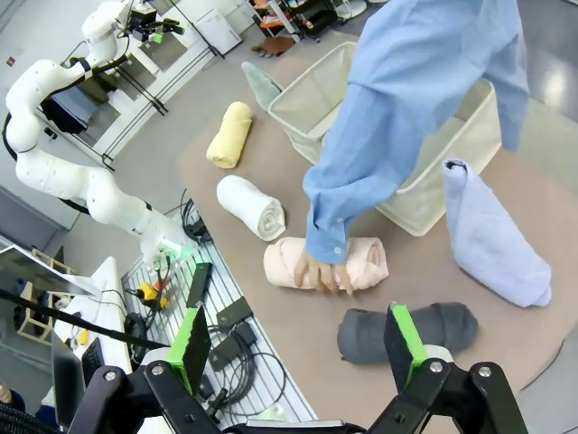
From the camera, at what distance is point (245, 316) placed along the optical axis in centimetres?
83.0

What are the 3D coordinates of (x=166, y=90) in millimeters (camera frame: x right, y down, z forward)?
(-1622, -1756, 3878)

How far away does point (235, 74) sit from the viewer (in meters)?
3.293

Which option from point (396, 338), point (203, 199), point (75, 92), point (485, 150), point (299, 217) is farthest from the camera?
point (75, 92)

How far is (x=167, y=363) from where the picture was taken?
0.099 m

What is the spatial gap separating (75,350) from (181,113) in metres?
3.040

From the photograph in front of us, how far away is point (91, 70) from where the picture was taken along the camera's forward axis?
2.800ft

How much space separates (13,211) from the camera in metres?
3.440

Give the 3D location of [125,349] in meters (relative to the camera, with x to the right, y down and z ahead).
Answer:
(-0.565, 0.430, 0.973)

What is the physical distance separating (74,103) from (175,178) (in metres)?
2.022

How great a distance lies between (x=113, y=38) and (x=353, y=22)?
260.5 cm

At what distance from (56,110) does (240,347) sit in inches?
158.68

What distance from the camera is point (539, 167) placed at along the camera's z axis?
1243 mm

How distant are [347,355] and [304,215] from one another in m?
0.340

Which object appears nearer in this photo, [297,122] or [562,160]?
[297,122]

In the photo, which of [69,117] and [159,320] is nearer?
[159,320]

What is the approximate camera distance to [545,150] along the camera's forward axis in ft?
4.145

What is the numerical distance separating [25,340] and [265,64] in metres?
3.789

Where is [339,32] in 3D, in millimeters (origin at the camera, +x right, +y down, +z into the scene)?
(469, -1817, 2720)

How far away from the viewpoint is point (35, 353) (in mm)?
2431

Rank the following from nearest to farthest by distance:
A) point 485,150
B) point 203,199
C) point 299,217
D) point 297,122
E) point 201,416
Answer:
point 201,416 < point 485,150 < point 299,217 < point 297,122 < point 203,199

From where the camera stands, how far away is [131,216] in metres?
0.938

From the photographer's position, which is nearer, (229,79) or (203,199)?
(203,199)
